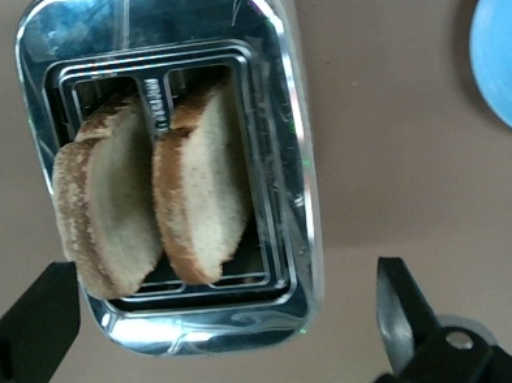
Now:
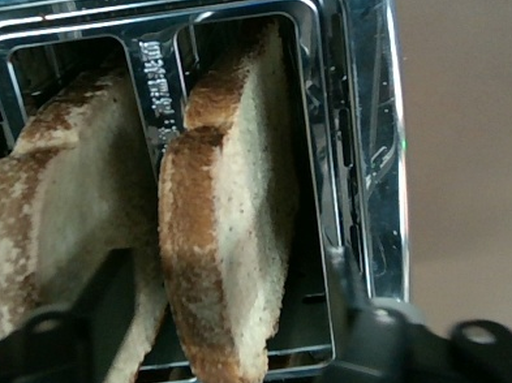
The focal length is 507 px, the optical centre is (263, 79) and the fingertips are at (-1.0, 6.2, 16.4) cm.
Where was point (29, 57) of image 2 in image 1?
[83, 86]
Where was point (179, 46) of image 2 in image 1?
[170, 81]
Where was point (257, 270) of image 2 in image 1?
[217, 217]
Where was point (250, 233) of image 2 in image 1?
[210, 193]
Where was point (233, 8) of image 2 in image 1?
[198, 61]
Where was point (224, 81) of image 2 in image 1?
[196, 101]
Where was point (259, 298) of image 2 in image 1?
[218, 235]
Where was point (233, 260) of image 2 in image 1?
[196, 204]
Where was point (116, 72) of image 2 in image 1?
[134, 94]
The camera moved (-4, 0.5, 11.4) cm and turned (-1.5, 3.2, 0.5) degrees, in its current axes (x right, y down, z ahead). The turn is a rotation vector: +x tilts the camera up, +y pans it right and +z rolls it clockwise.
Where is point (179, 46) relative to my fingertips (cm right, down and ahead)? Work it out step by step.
In image 1: (170, 81)
Lens distortion: small
Corrected for the turn = (170, 81) rotated by (1.5, -3.2, -0.5) degrees = (140, 69)
Disparity in x = 140 − 179 = -39 px
Pixels from centre = 140 − 263 = -123 px
Depth = (focal length × move right − pixels from centre × move ahead) / disparity = (507 × (-4) − (-123) × 11.4) / (-39) = (-2028 − (-1402.2)) / (-39) = -625.8 / (-39) = 16.0 cm
Right of the camera = (x − centre x) × depth / focal length = (179 − 263) × 16.0 / 507 = -2.7 cm
Down from the camera = (y − centre y) × depth / focal length = (46 − 79) × 16.0 / 507 = -1.0 cm
From the fingertips = (right, down, depth) − fingertips = (-2.7, -1.0, 16.0) − (-1.0, 6.2, 16.4) = (-1.7, -7.2, -0.4) cm
If I closed now, would that point be between the fingertips? no
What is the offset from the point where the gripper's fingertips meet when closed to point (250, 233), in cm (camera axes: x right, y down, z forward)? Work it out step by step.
In image 1: (210, 193)
Lens distortion: small
Corrected for the turn = (210, 193) rotated by (1.5, -3.2, -0.5) degrees = (182, 180)
Disparity in x = 182 − 250 = -68 px
Pixels from centre = 182 − 263 = -81 px
Depth = (focal length × move right − pixels from centre × move ahead) / disparity = (507 × (-4) − (-81) × 11.4) / (-68) = (-2028 − (-923.4)) / (-68) = -1104.6 / (-68) = 16.2 cm
Right of the camera = (x − centre x) × depth / focal length = (250 − 263) × 16.2 / 507 = -0.4 cm
Down from the camera = (y − centre y) × depth / focal length = (233 − 79) × 16.2 / 507 = 4.9 cm
From the fingertips = (right, down, depth) − fingertips = (-0.4, 4.9, 16.2) − (-1.0, 6.2, 16.4) = (0.6, -1.3, -0.2) cm
If I closed now, would that point be between the fingertips? maybe
